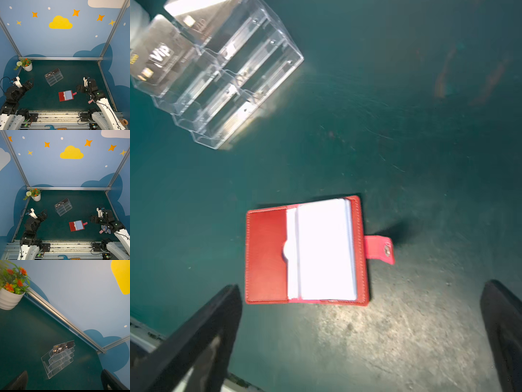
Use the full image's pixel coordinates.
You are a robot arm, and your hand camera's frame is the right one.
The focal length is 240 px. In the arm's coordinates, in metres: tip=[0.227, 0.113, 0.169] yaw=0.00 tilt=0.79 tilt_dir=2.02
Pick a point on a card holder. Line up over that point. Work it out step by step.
Card holder: pixel (267, 258)
Where the gripper would land: (417, 259)
Error right in the picture ≈ -0.184 m
Error up in the picture ≈ -0.007 m
Picture right, in the arm's axes = (cos(yaw), sin(yaw)) = (cos(0.00), sin(0.00)) = (1.000, 0.000)
Picture up, in the arm's axes = (-sin(yaw), cos(yaw)) = (0.000, 1.000)
Move = error right · picture right + error up · picture up = -0.184 · (1.000, 0.000) + (-0.007) · (0.000, 1.000) = (-0.184, -0.007) m
Goal = tip + move = (0.227, 0.113) + (-0.184, -0.007) = (0.043, 0.106) m
Length of the move = √((-0.184)² + (-0.007)²) = 0.184 m
Lined up to begin with (within 0.02 m)? 0.184 ≥ 0.02, so no
